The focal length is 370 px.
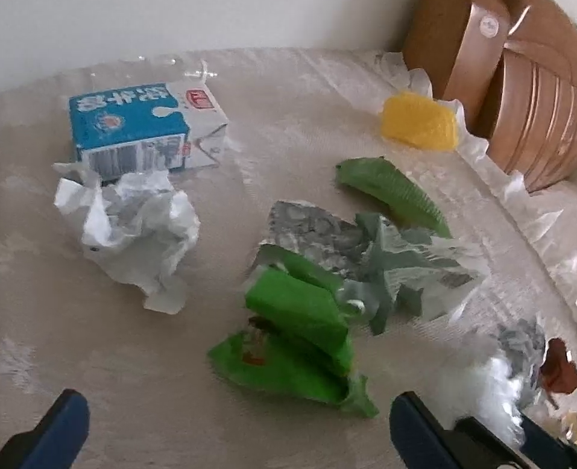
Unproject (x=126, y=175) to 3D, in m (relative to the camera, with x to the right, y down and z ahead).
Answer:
(-0.098, -0.040, 0.214)

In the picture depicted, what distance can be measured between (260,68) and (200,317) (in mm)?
305

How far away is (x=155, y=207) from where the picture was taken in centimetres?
19.0

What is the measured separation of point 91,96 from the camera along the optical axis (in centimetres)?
22.9

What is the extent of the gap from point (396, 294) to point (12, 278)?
23.3 centimetres

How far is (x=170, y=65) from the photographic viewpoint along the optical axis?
1.151ft

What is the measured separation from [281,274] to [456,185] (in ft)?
0.879

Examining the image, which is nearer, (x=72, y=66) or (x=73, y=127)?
(x=73, y=127)

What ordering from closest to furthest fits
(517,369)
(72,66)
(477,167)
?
(517,369), (72,66), (477,167)

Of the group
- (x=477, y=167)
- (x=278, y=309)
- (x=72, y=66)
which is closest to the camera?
(x=278, y=309)

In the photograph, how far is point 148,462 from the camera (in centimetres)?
14.1

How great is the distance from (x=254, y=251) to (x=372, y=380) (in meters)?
0.107

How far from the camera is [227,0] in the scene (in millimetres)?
354

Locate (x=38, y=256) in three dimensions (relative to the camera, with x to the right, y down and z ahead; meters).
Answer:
(-0.150, 0.008, 0.188)

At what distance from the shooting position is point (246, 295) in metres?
0.157

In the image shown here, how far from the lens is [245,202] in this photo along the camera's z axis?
258 millimetres

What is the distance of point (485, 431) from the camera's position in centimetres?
14.6

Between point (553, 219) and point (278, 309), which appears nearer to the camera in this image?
point (278, 309)

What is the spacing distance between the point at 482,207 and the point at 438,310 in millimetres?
188

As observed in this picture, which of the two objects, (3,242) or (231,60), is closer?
(3,242)

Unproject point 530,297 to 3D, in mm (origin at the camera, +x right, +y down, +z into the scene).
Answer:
(230, 47, 291)

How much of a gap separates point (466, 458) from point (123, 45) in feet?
1.388

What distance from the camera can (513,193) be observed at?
380 millimetres
